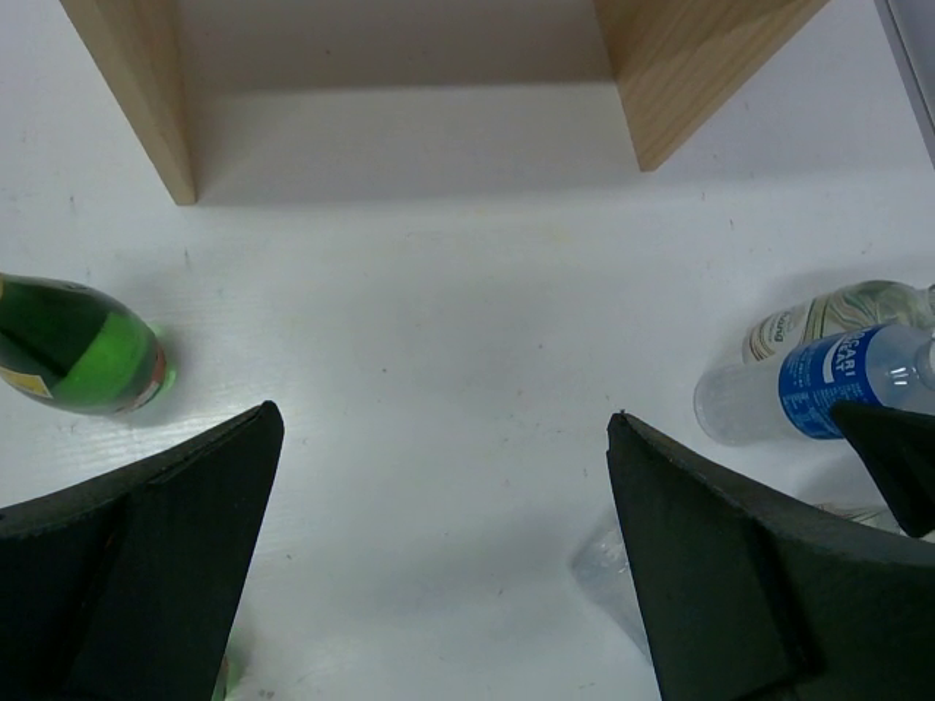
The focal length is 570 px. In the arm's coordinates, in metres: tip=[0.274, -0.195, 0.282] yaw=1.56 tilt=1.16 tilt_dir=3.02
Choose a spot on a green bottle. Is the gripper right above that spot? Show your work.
Green bottle: at (79, 354)
Spot straight below the gripper: (361, 473)
Error right in the picture ≈ -0.150 m
Error up in the picture ≈ 0.048 m
Picture right, in the arm's axes = (cos(yaw), sin(yaw)) = (cos(1.56), sin(1.56)) = (0.011, 1.000)
Picture up, in the arm's axes = (-sin(yaw), cos(yaw)) = (-1.000, 0.011)
Move = error right * picture right + error up * picture up = -0.150 * (0.011, 1.000) + 0.048 * (-1.000, 0.011) = (-0.050, -0.149) m
Goal = tip + move = (0.274, -0.195) + (-0.050, -0.149) = (0.224, -0.344) m
Distance to move = sqrt((-0.050)^2 + (-0.149)^2) = 0.157 m
Lined up (within 0.02 m)? 0.157 >= 0.02, so no
